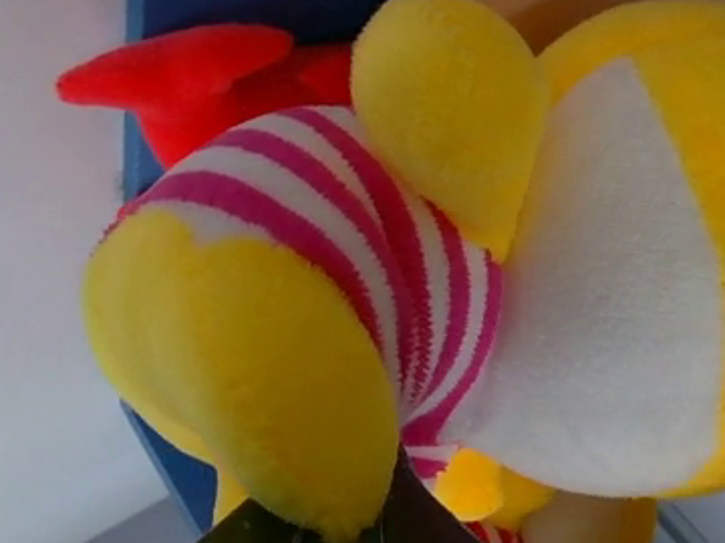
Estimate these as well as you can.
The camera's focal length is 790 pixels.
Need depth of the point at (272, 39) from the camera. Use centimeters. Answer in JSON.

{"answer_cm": 23.1}

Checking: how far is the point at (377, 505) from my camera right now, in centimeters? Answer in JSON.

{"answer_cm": 9.6}

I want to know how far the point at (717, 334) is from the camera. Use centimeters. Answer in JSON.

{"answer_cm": 11.6}

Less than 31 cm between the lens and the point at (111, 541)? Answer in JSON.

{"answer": false}

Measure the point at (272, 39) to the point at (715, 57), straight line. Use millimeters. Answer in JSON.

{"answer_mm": 140}

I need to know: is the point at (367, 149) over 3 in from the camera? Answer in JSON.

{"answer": true}

